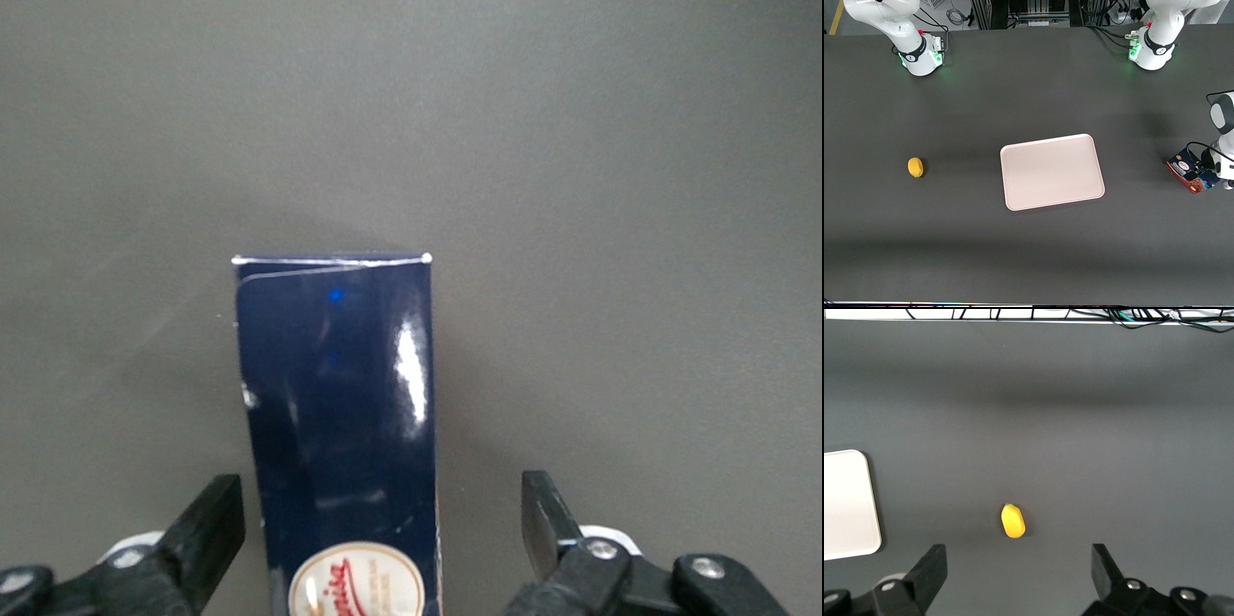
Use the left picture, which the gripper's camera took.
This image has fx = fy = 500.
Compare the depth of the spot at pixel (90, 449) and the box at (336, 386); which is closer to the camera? I'd say the box at (336, 386).
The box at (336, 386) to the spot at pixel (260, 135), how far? Approximately 150 mm.
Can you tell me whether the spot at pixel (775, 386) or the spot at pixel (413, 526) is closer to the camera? The spot at pixel (413, 526) is closer to the camera.
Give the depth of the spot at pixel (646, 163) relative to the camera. I'd estimate 227 mm.
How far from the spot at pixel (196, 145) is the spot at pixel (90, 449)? I get 152 mm.
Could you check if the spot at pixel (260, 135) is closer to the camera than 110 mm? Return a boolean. False
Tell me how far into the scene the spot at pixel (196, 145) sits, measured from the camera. Close to 221 mm.
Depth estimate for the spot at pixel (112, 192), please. Its depth is about 222 mm.
